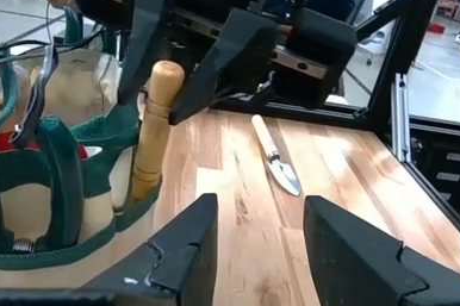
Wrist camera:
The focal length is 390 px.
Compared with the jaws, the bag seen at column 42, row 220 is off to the left.
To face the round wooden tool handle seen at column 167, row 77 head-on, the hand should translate 4 cm to the left and 2 cm up.
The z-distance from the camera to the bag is 19 cm.
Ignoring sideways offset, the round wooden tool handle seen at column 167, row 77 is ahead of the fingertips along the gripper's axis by 10 cm.
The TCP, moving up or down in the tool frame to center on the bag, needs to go 4 cm down.
